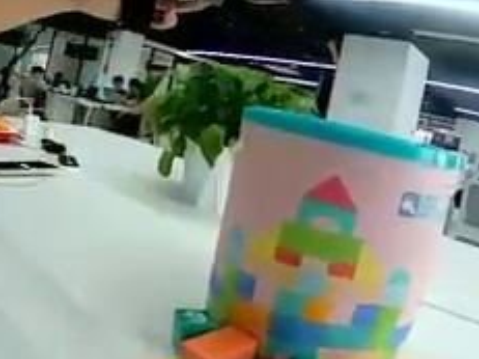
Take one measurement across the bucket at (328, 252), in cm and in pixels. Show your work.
Real span ≈ 18.0 cm
Opposite edges: (223, 226), (433, 273)
Span in the image = √((433 − 223)² + (273 − 226)²) = 215 px
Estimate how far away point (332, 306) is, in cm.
30.9
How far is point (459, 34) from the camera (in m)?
4.70
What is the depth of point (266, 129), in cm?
33.1
